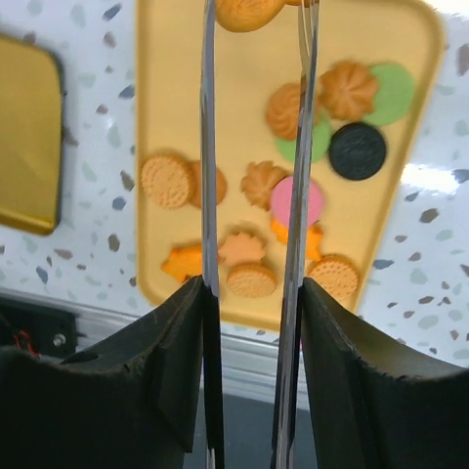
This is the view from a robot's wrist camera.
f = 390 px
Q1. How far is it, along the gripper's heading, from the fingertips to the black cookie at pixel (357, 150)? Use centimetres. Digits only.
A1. 16

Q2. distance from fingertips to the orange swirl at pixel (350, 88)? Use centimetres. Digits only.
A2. 19

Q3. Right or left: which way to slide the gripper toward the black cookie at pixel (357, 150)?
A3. right

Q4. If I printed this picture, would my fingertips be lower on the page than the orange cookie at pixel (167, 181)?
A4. Yes

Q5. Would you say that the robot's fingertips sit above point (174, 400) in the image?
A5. Yes

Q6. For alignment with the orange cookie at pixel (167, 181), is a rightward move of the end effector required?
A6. No

